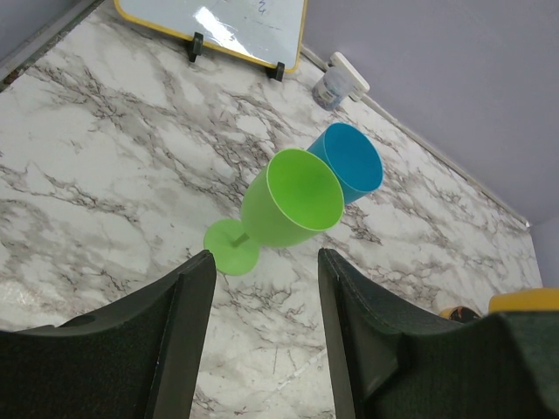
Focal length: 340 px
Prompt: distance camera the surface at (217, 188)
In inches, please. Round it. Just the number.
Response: 18

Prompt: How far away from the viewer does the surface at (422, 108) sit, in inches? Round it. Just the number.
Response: 31

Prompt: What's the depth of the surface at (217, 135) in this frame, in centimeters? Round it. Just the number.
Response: 49

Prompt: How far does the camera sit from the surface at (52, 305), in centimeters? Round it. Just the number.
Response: 31

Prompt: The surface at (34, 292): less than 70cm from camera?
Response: Yes.

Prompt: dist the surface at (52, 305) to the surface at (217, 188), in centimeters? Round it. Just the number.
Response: 23

